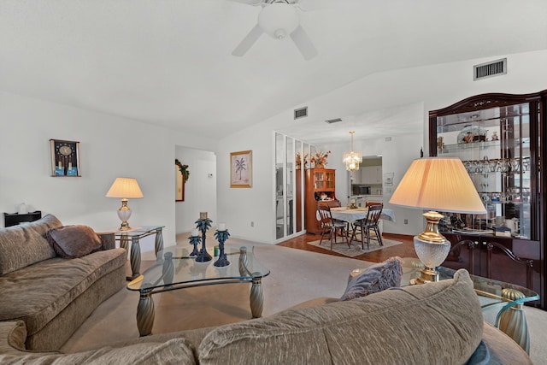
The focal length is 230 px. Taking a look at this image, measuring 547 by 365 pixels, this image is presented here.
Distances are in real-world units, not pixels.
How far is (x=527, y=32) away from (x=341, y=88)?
2.06 m

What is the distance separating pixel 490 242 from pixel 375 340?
276 cm

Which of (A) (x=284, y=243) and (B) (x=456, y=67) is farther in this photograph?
(A) (x=284, y=243)

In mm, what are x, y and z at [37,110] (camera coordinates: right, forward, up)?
(-3072, 3020, 933)

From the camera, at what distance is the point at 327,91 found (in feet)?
12.7

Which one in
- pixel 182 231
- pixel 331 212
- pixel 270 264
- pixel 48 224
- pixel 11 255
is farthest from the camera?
pixel 182 231

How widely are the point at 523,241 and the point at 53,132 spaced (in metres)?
5.66

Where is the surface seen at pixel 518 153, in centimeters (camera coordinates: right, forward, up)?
(255, 242, 30)

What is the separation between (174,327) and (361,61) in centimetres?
363

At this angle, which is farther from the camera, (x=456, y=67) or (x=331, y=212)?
(x=331, y=212)

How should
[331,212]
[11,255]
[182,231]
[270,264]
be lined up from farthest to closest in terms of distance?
[182,231] > [331,212] > [270,264] > [11,255]

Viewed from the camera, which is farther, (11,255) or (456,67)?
(456,67)

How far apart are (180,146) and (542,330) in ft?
18.0

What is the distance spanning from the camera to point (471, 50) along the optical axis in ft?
8.43

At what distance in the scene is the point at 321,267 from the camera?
11.2 feet

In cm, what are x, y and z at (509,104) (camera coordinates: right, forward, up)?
(239, 235, 79)

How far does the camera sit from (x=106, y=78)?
2748 mm

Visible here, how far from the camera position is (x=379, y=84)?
343 cm

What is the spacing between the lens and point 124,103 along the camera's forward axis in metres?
3.40

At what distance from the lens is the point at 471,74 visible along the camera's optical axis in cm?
276

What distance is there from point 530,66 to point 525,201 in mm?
1413

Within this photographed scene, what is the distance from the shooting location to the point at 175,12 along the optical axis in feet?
6.44

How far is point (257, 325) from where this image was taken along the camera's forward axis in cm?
50
